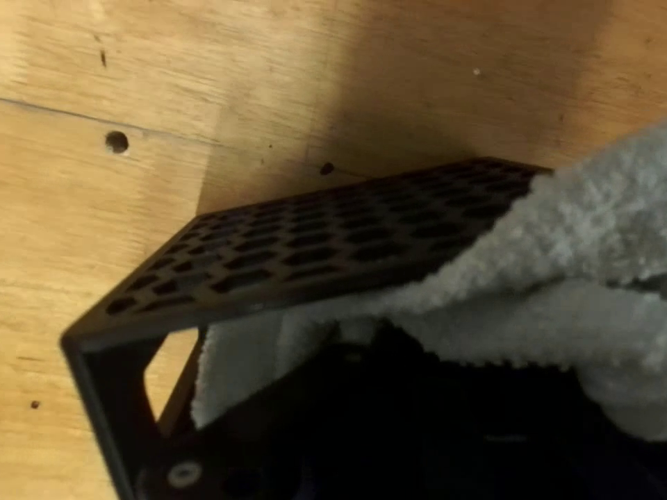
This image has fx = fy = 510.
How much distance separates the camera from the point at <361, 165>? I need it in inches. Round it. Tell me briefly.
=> The camera sees the point at <361, 165> at a depth of 9 inches.
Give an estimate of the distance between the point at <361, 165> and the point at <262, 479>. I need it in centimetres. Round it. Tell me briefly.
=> The 3D distance between the point at <361, 165> and the point at <262, 479> comes to 16 centimetres.
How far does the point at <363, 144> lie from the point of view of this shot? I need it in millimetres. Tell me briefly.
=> Measured from the camera, the point at <363, 144> is 224 millimetres away.
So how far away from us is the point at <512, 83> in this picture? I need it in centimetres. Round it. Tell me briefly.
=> The range from the camera to the point at <512, 83> is 22 centimetres.
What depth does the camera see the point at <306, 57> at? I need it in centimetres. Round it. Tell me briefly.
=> The point at <306, 57> lies at roughly 21 centimetres from the camera.
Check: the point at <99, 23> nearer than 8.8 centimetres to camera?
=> no
